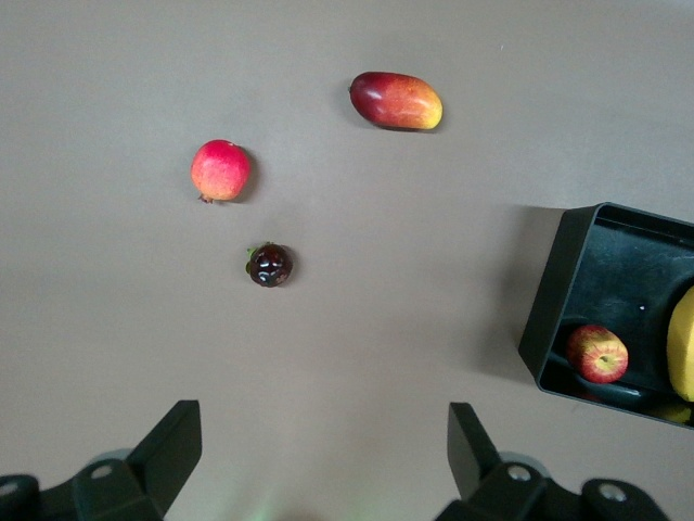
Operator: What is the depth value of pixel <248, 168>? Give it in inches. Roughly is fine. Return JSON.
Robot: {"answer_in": 22}
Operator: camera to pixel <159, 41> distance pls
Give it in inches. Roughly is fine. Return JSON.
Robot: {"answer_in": 23}
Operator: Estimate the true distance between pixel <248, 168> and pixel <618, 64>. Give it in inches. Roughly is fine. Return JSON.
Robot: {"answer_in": 20}
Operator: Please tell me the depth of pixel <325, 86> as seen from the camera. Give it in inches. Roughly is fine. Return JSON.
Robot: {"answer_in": 23}
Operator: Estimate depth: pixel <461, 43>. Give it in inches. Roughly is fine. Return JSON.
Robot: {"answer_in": 22}
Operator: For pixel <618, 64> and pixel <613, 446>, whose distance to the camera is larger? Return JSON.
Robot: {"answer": "pixel <613, 446>"}
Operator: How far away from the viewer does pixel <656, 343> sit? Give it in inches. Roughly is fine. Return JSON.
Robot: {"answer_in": 24}
